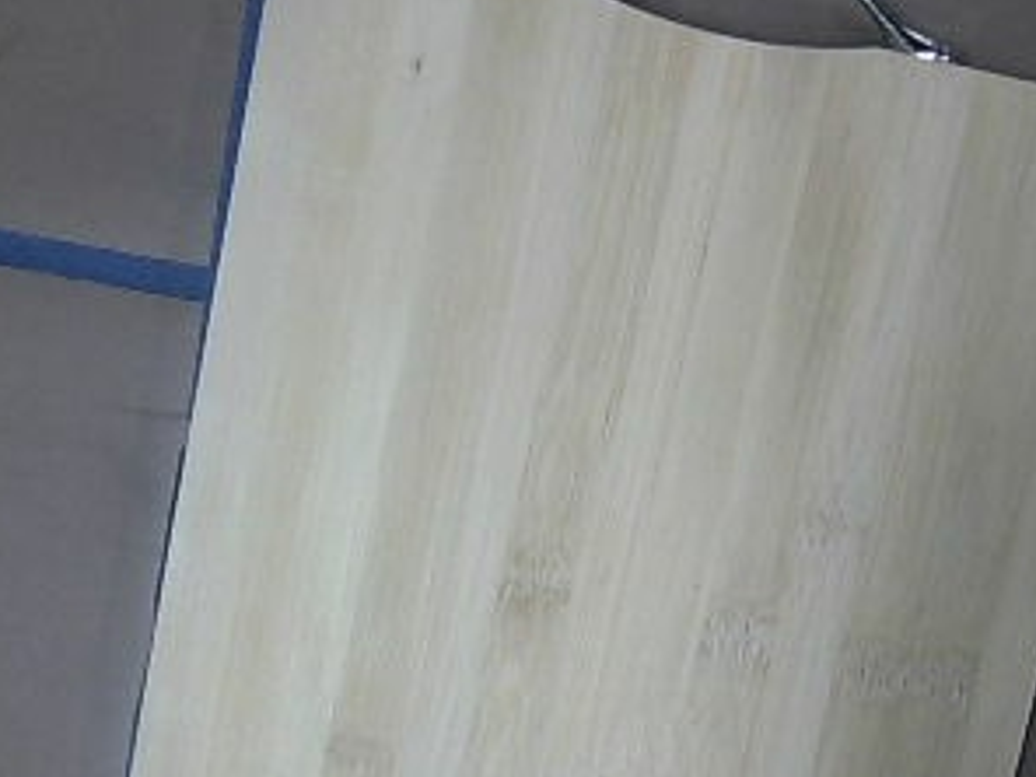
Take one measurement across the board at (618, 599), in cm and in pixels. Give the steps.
True span ≈ 24.1 cm
Endpoints: (180, 503), (1035, 690)
Span in pixels = √((1035 - 180)² + (690 - 503)²) = 875 px
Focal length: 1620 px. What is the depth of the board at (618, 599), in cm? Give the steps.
Depth = focal length · true span / span in pixels = 1620 · 24.1 / 875 = 44.6 cm
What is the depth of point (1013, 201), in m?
0.432
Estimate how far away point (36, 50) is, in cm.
44.4
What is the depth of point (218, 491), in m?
0.447
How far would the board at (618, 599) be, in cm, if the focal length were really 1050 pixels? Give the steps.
Depth = focal length · true span / span in pixels = 1050 · 24.1 / 875 = 28.9 cm
